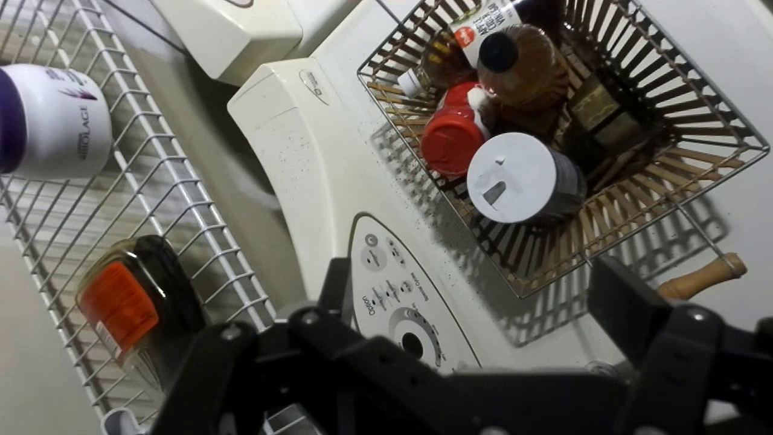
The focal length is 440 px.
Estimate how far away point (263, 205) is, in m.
0.920
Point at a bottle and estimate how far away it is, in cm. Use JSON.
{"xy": [136, 302], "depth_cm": 34.4}
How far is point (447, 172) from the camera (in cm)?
46.8
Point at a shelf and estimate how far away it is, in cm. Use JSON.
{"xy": [200, 208], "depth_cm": 38.6}
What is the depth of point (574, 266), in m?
0.438
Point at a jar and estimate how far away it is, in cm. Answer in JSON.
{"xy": [61, 124], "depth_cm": 37.9}
